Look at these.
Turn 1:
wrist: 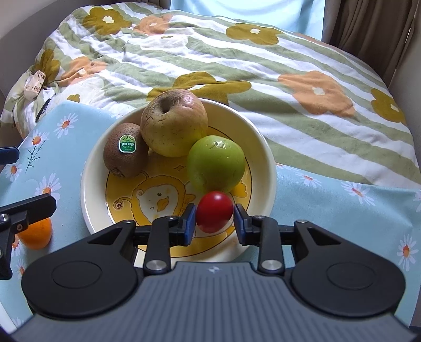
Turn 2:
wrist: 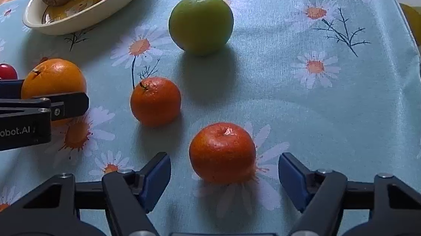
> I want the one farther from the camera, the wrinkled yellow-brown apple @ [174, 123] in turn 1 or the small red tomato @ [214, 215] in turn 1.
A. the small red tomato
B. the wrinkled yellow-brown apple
B
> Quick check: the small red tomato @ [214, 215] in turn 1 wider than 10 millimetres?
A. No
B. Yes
B
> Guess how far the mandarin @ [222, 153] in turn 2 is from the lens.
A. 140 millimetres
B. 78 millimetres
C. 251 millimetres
A
